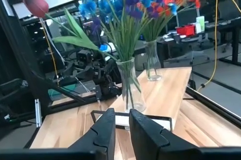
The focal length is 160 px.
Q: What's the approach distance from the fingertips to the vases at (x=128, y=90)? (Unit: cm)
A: 27.6 centimetres
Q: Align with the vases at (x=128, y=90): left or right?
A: right
